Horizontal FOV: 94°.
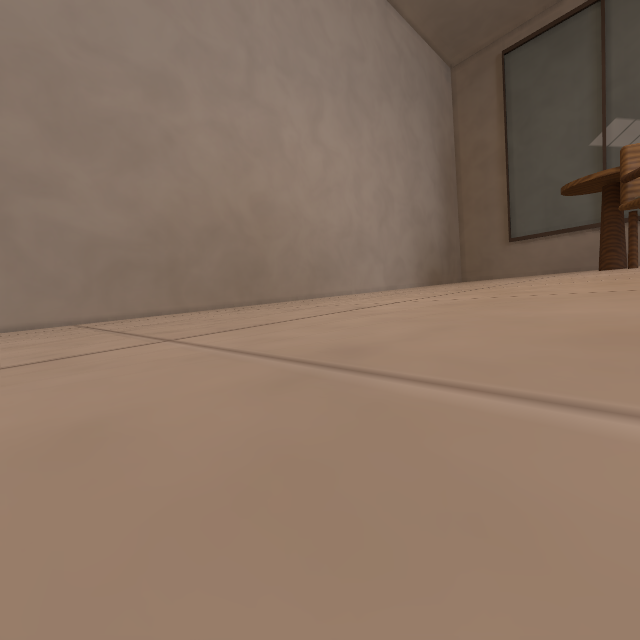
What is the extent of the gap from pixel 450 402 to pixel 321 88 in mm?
3233

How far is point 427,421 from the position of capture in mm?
81

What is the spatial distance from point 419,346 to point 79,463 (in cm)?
16.1

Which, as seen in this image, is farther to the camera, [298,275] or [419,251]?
[419,251]

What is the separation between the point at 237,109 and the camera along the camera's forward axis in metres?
2.03

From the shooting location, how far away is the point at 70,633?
3.5 cm

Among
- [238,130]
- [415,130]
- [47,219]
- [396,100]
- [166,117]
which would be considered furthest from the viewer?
[415,130]

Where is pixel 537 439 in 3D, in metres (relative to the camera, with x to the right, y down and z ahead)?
(0.049, 0.027, 0.067)

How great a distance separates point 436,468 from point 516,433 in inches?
1.00

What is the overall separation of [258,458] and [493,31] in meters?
5.79

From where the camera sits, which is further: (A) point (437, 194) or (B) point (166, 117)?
(A) point (437, 194)

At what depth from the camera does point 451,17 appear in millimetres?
3560

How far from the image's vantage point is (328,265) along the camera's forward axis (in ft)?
8.66

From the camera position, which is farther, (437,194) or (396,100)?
(437,194)

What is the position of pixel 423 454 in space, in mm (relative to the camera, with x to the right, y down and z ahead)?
(23, 30, 65)

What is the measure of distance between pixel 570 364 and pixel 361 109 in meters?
3.58

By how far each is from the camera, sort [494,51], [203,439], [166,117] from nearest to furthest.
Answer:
[203,439], [166,117], [494,51]

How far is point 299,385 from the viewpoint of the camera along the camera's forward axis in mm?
124

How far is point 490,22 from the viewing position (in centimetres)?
368.3

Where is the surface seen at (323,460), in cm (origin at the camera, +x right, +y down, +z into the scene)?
(0.1, 3.2, 6.7)

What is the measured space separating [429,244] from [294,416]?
13.987 feet

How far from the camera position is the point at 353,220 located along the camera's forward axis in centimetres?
287.7

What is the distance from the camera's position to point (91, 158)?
1.49 m
